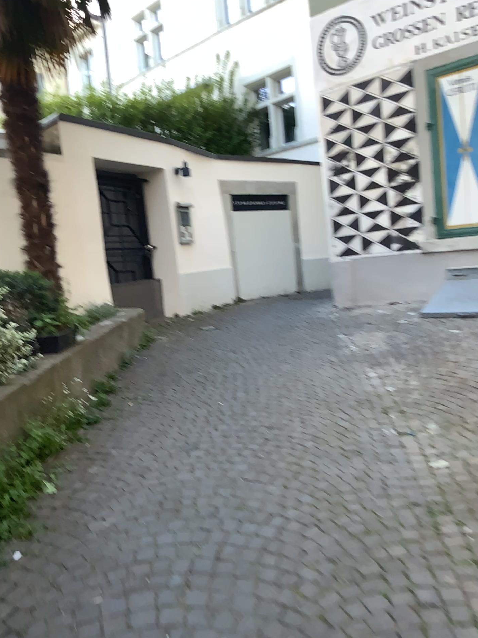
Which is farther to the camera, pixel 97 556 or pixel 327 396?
pixel 327 396

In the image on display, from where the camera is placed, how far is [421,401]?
3482mm

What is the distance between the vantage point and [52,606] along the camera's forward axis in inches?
70.7

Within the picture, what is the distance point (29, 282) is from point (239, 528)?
256 cm

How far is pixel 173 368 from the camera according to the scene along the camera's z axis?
15.9 feet

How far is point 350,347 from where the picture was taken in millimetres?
5000

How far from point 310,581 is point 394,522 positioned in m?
0.50

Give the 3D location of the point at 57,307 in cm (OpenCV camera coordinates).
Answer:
(-133, -8, 395)

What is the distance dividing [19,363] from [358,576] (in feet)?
7.48

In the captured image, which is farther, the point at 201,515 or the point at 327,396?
the point at 327,396

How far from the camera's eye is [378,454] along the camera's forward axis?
2782mm

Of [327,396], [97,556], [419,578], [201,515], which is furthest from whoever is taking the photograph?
[327,396]

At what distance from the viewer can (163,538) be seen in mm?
2142

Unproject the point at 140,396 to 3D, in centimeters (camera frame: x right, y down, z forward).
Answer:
(-73, 57, 403)

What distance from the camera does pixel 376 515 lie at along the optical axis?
2225mm

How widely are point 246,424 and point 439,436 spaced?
110cm

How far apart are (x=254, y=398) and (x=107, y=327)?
69.4 inches

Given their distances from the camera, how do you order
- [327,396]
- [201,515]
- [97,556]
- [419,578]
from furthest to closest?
[327,396] → [201,515] → [97,556] → [419,578]

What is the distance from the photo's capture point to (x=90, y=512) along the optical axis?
237cm

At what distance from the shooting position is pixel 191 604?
176cm

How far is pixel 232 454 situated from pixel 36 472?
972 millimetres

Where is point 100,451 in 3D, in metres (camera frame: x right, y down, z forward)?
(-0.77, 0.74, 3.01)
